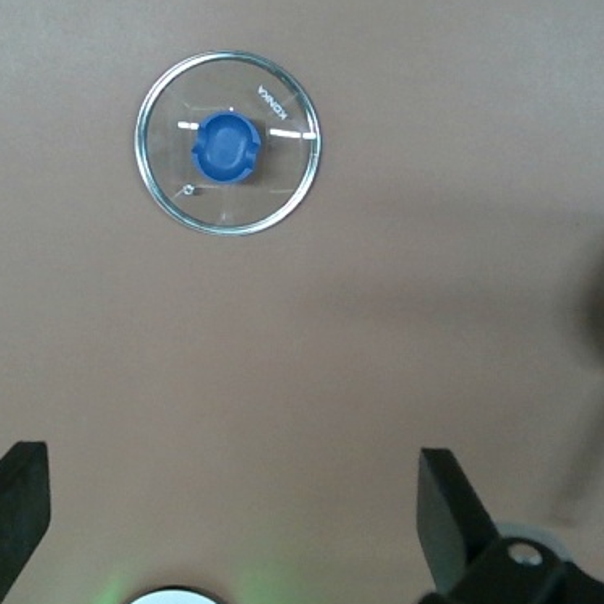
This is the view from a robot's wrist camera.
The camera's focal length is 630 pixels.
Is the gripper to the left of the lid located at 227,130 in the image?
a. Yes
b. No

b

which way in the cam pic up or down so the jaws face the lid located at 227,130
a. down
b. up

b

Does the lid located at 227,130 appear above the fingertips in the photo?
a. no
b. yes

b

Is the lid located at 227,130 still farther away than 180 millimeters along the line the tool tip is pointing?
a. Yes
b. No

a

